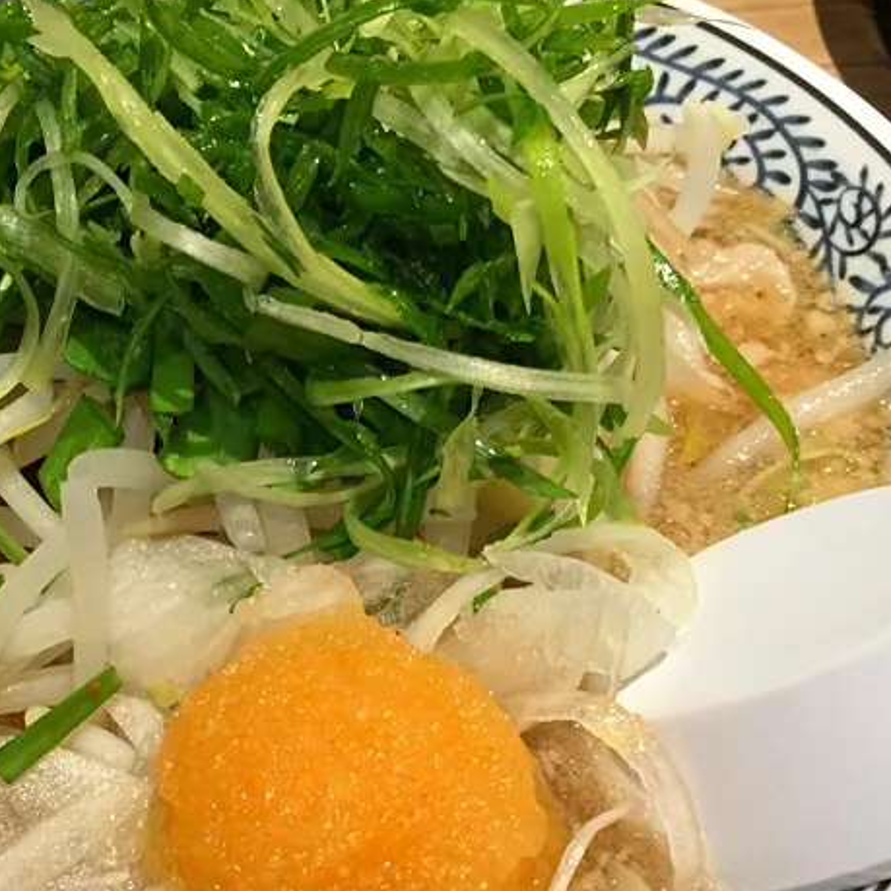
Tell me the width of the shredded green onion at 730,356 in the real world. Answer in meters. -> 0.003 m
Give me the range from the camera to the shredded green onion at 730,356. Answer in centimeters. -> 23.7 cm
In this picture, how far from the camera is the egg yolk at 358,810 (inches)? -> 7.9 in
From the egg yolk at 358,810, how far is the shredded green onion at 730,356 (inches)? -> 3.1 in
